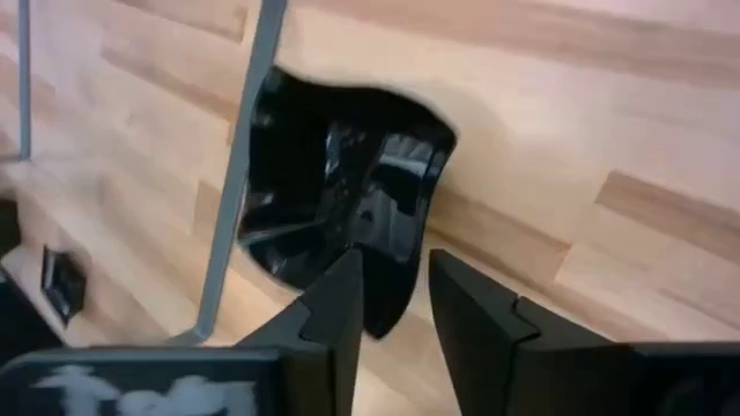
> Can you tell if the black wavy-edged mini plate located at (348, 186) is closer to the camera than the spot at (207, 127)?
Yes
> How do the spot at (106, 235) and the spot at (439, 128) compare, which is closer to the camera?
spot at (439, 128)
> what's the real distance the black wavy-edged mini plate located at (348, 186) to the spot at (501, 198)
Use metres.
0.06
